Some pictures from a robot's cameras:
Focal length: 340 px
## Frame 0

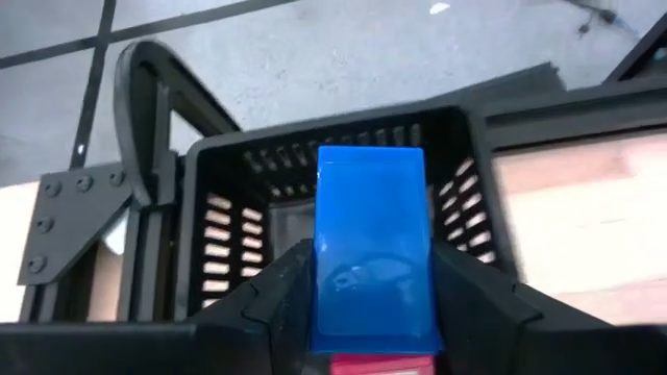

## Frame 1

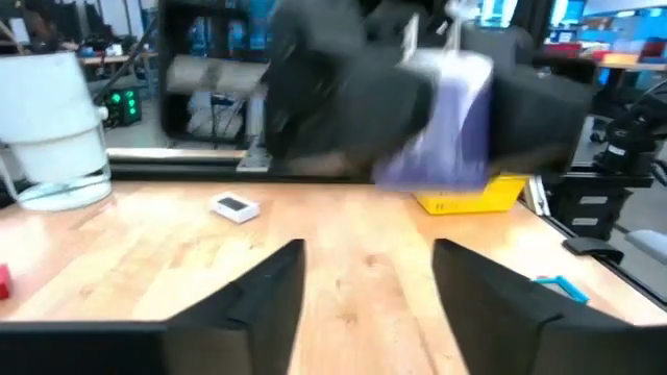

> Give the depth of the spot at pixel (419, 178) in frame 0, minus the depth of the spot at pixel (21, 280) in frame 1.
-8 inches
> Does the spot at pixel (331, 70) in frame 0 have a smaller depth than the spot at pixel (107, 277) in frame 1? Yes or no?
no
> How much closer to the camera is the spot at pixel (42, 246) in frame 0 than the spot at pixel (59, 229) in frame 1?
9 inches
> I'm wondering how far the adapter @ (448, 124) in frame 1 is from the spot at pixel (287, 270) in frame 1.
2 inches
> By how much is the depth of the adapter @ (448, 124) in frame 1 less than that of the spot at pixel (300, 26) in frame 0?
48 inches
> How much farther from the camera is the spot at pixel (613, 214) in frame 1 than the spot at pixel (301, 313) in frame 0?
20 inches
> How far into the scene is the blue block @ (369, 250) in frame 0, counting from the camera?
4 inches
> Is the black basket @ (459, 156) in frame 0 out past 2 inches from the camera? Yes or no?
yes
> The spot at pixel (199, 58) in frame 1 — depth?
5 inches
